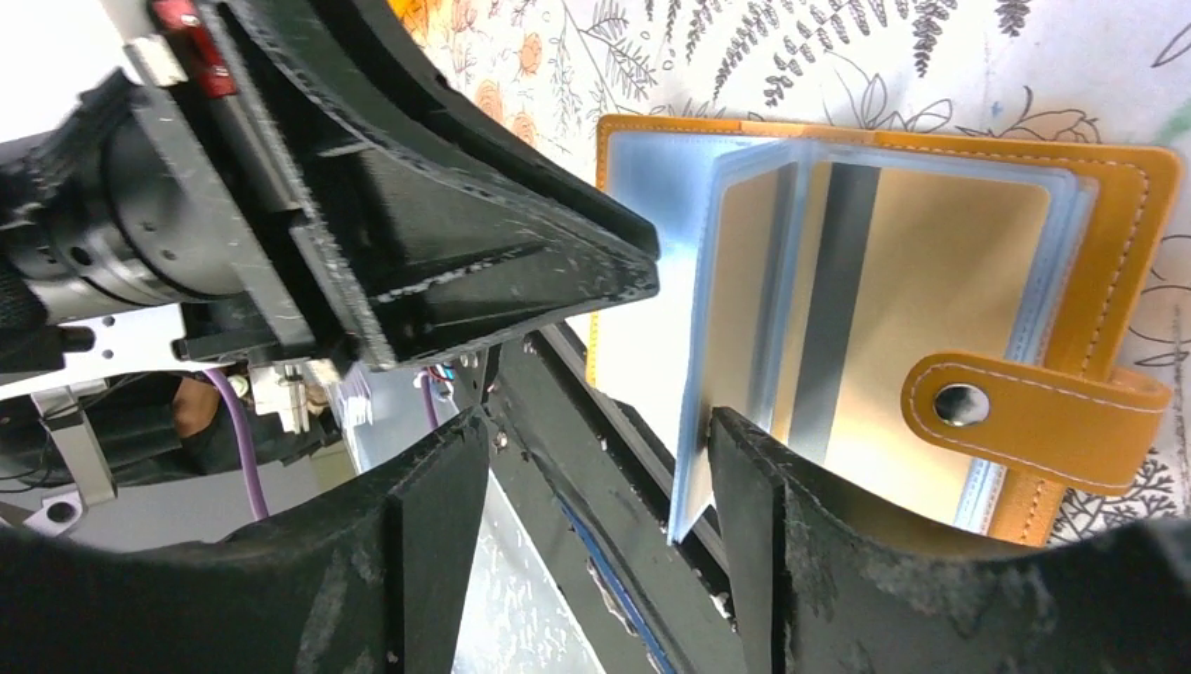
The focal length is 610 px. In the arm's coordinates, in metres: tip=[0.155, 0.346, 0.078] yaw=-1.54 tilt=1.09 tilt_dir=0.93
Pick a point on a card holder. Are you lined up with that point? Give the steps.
Card holder: pixel (1061, 169)
Spot straight below the gripper: (792, 364)
Error right in the picture ≈ 0.065 m
Error up in the picture ≈ 0.058 m
Picture right, in the arm's axes = (cos(yaw), sin(yaw)) = (cos(-1.54), sin(-1.54)) = (0.031, -1.000)
Picture up, in the arm's axes = (-sin(yaw), cos(yaw)) = (1.000, 0.031)
Move = error right · picture right + error up · picture up = 0.065 · (0.031, -1.000) + 0.058 · (1.000, 0.031) = (0.060, -0.063) m
Goal = tip + move = (0.155, 0.346) + (0.060, -0.063) = (0.215, 0.283) m
Distance to move = √(0.060² + (-0.063)²) = 0.087 m
Lined up (within 0.02 m)? 0.087 ≥ 0.02, so no
